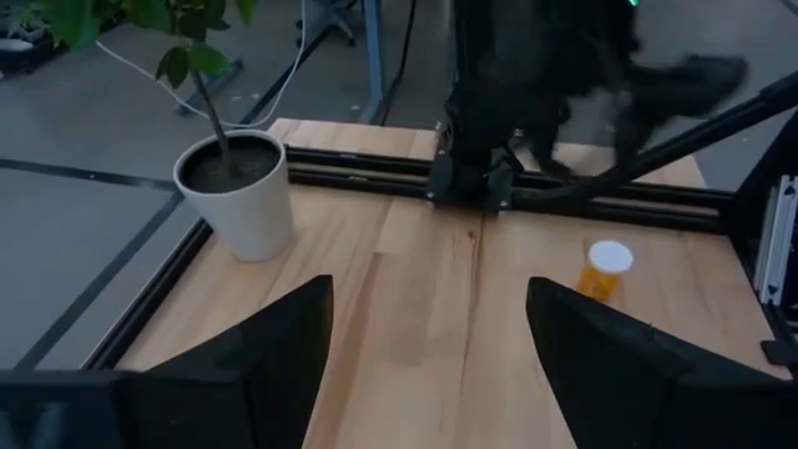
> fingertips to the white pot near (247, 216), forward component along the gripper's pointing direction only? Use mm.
~363 millimetres
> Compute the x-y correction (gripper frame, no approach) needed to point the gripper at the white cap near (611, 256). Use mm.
right 226 millimetres / down 130 millimetres
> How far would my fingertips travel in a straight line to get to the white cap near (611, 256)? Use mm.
~414 millimetres
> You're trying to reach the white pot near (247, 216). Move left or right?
left
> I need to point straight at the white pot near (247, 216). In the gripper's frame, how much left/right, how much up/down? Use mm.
left 197 millimetres / down 96 millimetres
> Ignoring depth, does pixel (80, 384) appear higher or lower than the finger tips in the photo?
lower
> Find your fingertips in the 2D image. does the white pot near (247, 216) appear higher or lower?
higher
